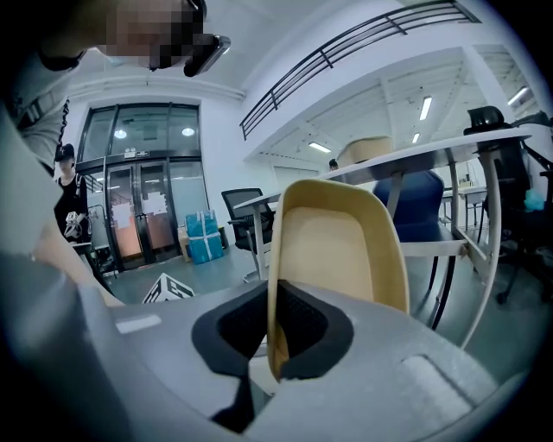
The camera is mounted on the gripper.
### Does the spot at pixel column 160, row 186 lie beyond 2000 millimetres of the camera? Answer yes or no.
Yes

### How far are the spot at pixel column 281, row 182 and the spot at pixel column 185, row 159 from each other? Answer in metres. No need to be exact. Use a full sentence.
The vector from the spot at pixel column 281, row 182 to the spot at pixel column 185, row 159 has a length of 3.14 metres.

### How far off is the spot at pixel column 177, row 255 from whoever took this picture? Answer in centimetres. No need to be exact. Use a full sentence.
Relative to the camera, the spot at pixel column 177, row 255 sits at a depth of 271 centimetres.

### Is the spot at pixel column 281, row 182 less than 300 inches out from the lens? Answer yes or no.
Yes

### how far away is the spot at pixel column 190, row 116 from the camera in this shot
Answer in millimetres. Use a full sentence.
In camera coordinates, the spot at pixel column 190, row 116 has a depth of 2923 millimetres.

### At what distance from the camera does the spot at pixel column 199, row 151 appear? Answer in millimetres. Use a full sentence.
The spot at pixel column 199, row 151 sits 3091 millimetres from the camera.

